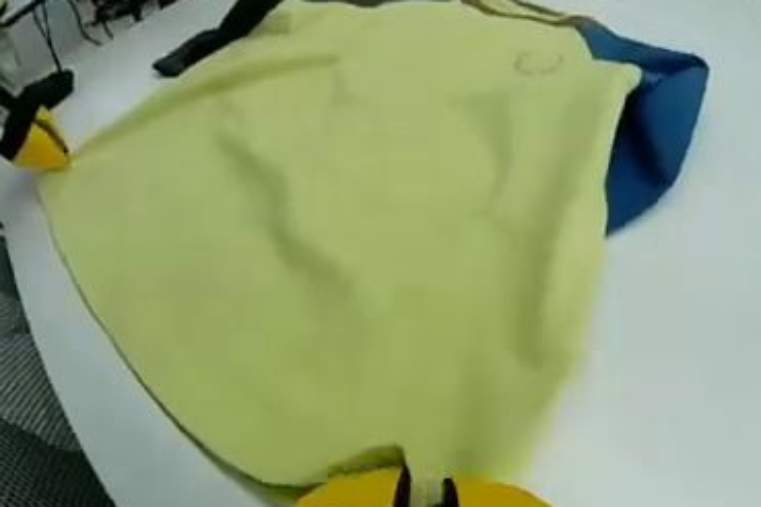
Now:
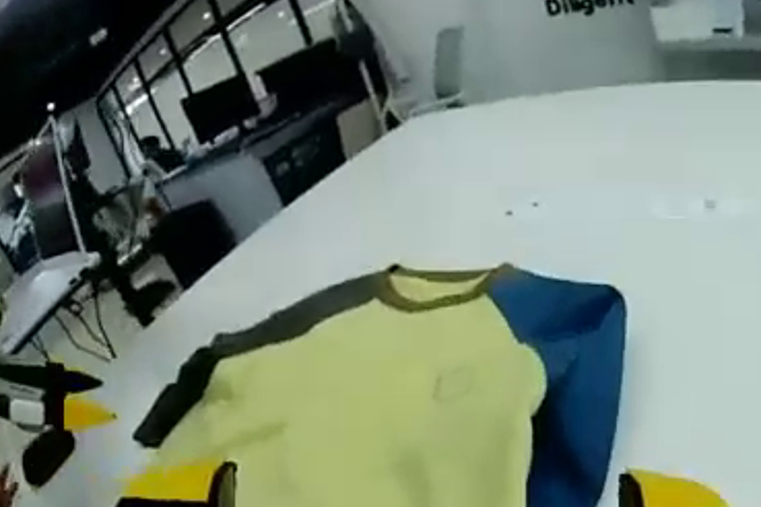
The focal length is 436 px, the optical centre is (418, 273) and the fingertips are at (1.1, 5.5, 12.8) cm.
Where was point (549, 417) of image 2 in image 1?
[633, 109]
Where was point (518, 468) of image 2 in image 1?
[607, 125]
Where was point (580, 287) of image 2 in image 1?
[660, 51]
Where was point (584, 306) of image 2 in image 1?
[665, 60]
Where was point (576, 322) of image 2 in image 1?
[657, 66]
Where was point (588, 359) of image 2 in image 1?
[672, 87]
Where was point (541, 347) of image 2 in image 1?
[629, 62]
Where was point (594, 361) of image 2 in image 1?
[677, 90]
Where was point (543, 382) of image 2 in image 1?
[634, 79]
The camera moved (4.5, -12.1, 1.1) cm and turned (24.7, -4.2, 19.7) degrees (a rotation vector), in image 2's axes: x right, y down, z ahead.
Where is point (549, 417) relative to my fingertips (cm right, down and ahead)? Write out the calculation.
In image 1: (633, 109)
Lens distortion: too large to triangulate
Estimated depth ≈ 22.9 cm
Right of the camera ≈ 7.4 cm
Down from the camera ≈ 8.1 cm
Offset = (right, down, depth) - fingertips = (7.4, 8.1, 22.9) - (1.1, 5.5, 12.8) = (6.3, 2.6, 10.1) cm
Would the fingertips close on that exact spot? no
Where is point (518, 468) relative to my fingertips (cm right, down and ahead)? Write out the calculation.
In image 1: (607, 125)
Lens distortion: too large to triangulate
Estimated depth ≈ 20.6 cm
Right of the camera ≈ 5.2 cm
Down from the camera ≈ 10.1 cm
Offset = (right, down, depth) - fingertips = (5.2, 10.1, 20.6) - (1.1, 5.5, 12.8) = (4.1, 4.6, 7.8) cm
Would the fingertips close on that exact spot? no
